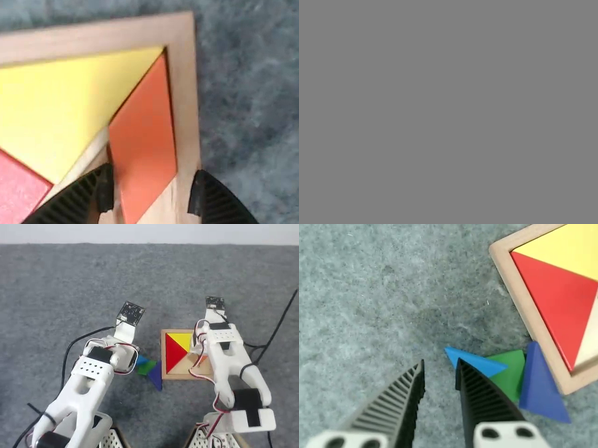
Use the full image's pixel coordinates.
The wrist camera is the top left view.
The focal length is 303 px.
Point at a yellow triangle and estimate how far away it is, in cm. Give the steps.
Position in the image: (45, 116)
Edges: (39, 62), (54, 183)
Size in pixels = sqrt((54 - 39)^2 + (183 - 62)^2) = 122 px
Physical size: about 5.2 cm
Distance = focal length * physical size / size in pixels = 303 * 5.2 / 122 = 12.9 cm
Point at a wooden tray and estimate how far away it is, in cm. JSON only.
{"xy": [186, 66], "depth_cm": 11.4}
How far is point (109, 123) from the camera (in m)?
0.124
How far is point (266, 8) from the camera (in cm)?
11.3
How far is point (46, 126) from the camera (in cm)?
12.5
